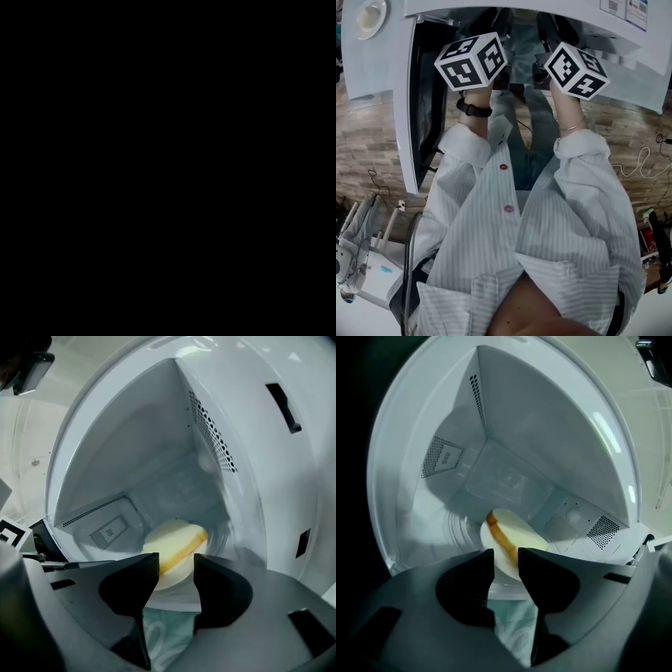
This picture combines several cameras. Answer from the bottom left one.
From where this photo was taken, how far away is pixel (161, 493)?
Around 32.2 cm.
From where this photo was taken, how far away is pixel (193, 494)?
Around 28.8 cm.
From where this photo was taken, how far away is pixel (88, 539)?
Around 20.6 cm.
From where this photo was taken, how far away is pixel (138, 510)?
Around 36.2 cm.
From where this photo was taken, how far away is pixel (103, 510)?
Around 26.7 cm.
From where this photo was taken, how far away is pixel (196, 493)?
Around 28.5 cm.
